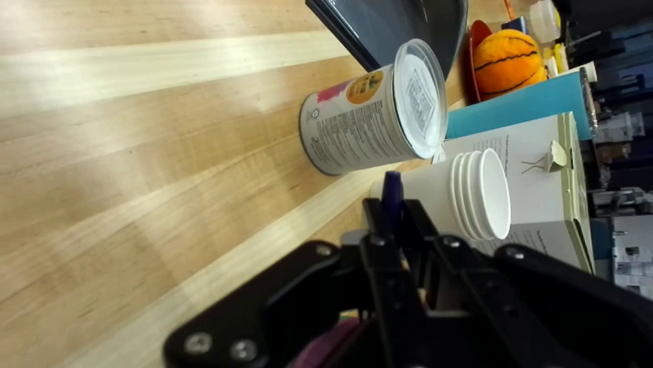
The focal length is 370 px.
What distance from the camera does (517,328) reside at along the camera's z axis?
8.0 centimetres

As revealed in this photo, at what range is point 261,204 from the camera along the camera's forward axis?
10.36 inches

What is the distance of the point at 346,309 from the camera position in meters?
0.12

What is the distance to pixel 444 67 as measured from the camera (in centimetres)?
49.9

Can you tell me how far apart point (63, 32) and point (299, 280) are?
176 mm

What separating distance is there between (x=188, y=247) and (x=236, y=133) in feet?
0.27

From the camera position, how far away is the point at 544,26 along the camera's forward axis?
5.189 feet

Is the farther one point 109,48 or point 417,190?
point 417,190

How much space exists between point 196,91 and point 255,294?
0.572ft

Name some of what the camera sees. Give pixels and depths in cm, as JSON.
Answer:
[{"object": "dark blue pen", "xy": [393, 190], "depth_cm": 16.1}]

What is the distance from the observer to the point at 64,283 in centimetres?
16.9

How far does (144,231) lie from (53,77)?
0.09 m

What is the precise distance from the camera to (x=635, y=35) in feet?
14.91

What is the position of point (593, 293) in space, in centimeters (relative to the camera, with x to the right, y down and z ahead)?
(7.1, 2.9, 10.0)

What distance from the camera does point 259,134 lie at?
10.63 inches

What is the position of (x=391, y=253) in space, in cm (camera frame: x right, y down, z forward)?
(2.0, 2.2, 11.9)

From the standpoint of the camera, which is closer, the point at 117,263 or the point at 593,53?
the point at 117,263

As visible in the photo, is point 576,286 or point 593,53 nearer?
point 576,286
